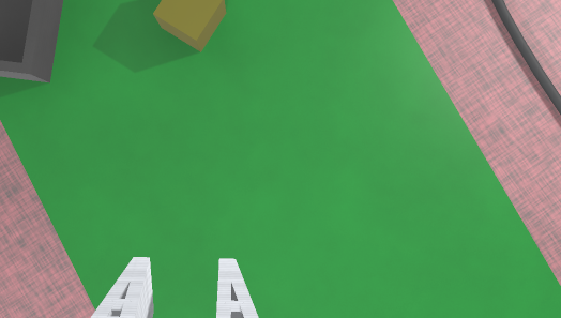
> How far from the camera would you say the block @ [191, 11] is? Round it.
31 centimetres
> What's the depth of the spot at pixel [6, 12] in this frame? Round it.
33 centimetres
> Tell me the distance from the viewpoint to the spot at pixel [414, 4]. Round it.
35 centimetres
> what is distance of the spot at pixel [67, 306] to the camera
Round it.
33 centimetres
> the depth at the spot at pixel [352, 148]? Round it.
35 centimetres
